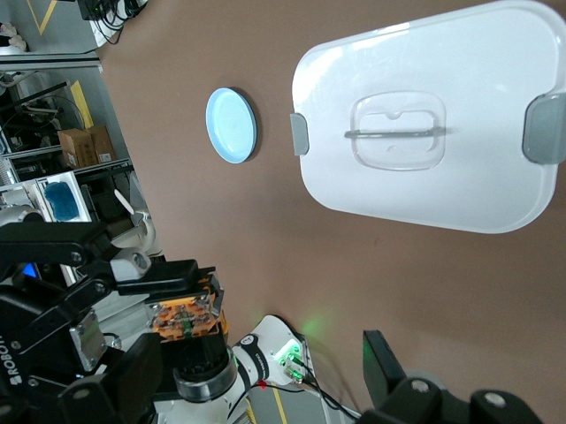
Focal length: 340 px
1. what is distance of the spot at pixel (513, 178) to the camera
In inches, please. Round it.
It's about 14 inches away.
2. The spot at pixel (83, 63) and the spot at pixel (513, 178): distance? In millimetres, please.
Roughly 1341 millimetres.
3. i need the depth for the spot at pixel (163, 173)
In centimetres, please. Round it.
The camera is 117 centimetres from the spot at pixel (163, 173).
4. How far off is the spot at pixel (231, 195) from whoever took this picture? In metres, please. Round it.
Around 0.95 metres.
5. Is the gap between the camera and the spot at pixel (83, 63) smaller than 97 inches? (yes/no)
yes
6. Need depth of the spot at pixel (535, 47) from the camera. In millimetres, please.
Close to 307 millimetres.
